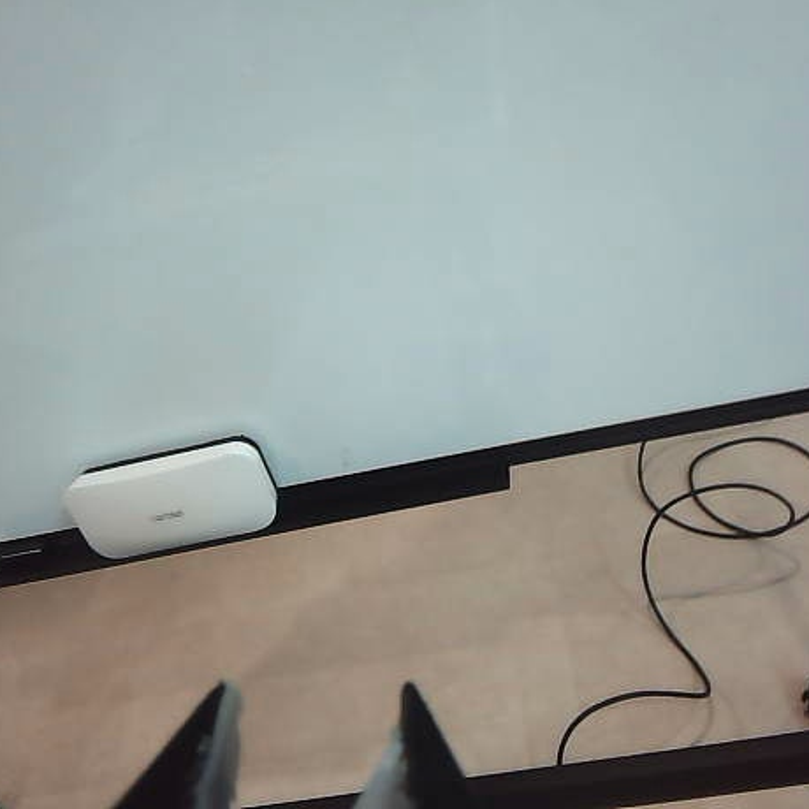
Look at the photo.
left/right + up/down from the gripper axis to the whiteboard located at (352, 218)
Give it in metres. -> 0.019 m left, 0.065 m down
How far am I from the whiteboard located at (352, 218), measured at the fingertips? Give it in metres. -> 0.352 m
